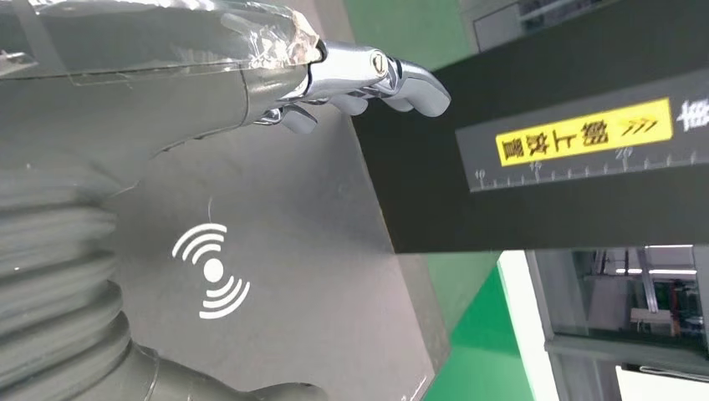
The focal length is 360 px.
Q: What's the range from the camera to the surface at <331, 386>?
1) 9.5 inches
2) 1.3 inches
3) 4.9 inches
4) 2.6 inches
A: 1
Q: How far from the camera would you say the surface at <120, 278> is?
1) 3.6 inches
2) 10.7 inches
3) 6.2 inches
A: 3
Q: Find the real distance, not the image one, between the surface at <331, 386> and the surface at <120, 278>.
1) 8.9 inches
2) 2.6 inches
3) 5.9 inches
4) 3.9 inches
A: 3
